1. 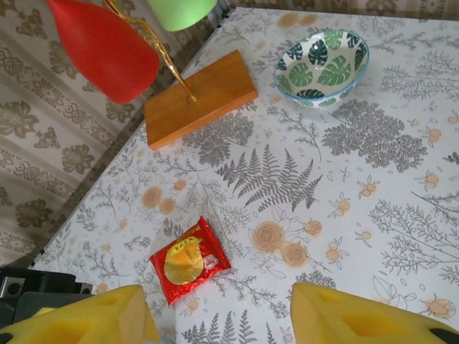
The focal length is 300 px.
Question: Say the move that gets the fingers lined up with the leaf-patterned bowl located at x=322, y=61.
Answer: 16.2 cm to the right / 4.9 cm up.

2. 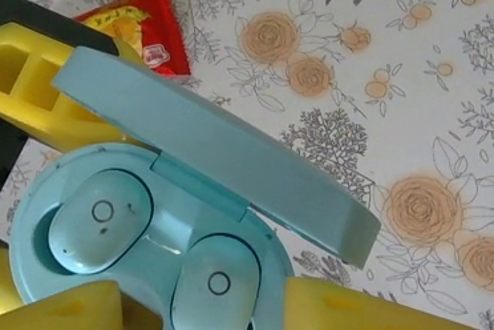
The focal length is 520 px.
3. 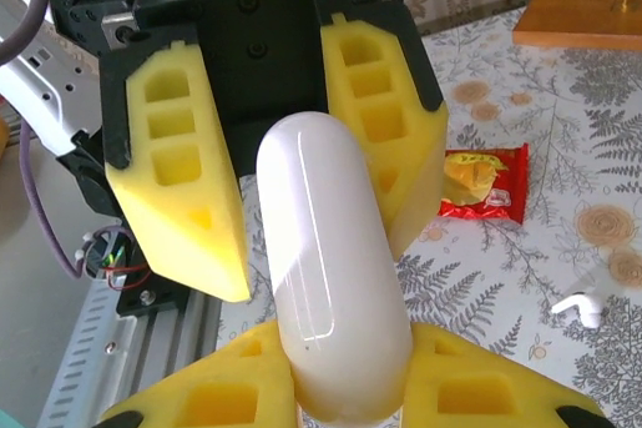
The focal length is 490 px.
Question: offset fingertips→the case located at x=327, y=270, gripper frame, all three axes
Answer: 0.4 cm to the left / 2.3 cm up / 0.5 cm back.

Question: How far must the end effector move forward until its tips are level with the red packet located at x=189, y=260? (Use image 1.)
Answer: 25.1 cm.

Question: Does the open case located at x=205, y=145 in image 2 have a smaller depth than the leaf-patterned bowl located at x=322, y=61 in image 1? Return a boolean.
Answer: True

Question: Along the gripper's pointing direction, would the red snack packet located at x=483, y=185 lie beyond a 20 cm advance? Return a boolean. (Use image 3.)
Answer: True

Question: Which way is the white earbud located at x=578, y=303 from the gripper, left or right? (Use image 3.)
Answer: Right.

